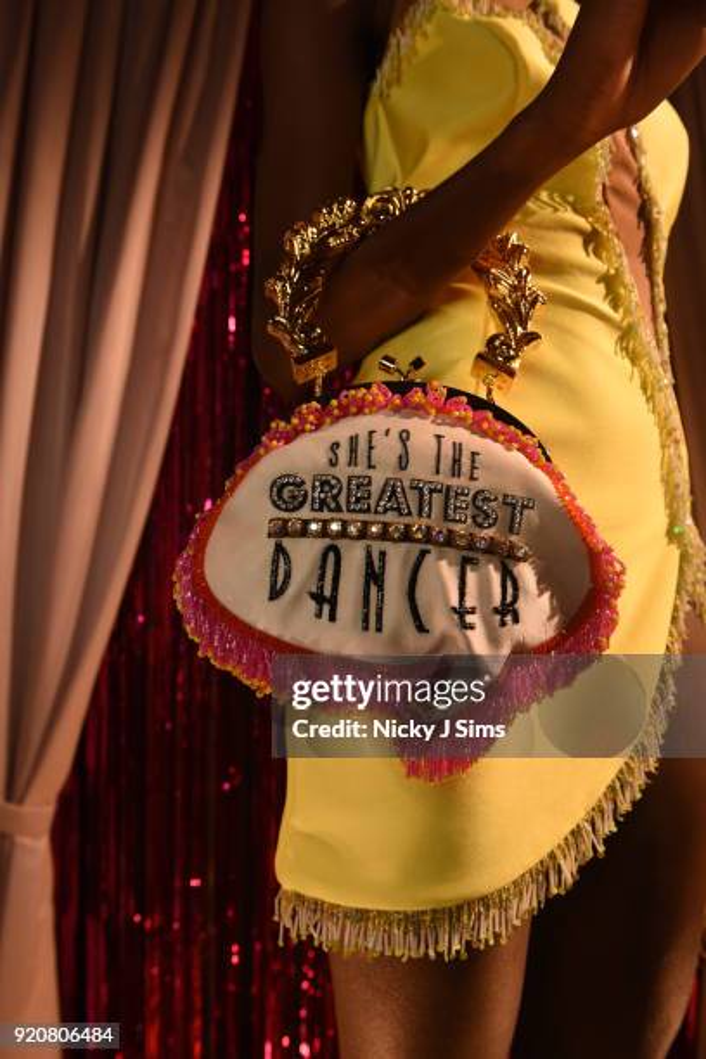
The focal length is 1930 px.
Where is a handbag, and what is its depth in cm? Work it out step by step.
Position in the image: (397, 506)
Endpoints: (303, 225), (506, 713)
Span in pixels = √((506 - 303)² + (713 - 225)²) = 529 px
Actual span ≈ 31.0 cm
Depth = focal length × actual span / span in pixels = 1930 × 31.0 / 529 = 113.1 cm
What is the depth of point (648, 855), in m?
1.289
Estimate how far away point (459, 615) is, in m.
1.107
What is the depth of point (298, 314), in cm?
125.7
